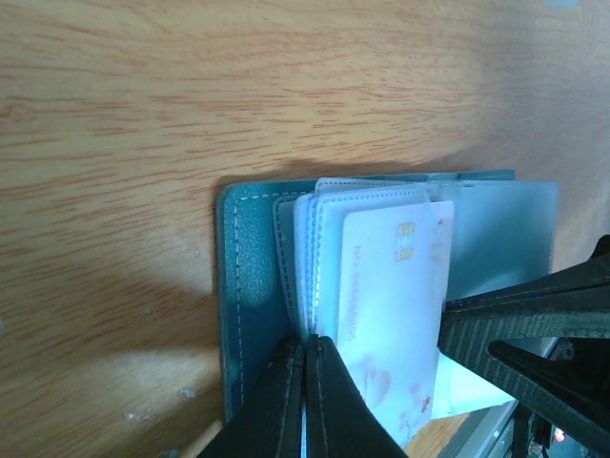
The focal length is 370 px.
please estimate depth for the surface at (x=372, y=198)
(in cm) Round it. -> 10
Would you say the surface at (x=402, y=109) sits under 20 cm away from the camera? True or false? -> true
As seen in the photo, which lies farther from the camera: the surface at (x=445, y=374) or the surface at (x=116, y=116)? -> surface at (x=445, y=374)
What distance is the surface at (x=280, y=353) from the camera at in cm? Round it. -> 8
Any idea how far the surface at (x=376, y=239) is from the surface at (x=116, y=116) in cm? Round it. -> 7
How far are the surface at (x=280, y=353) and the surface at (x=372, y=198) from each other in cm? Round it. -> 5
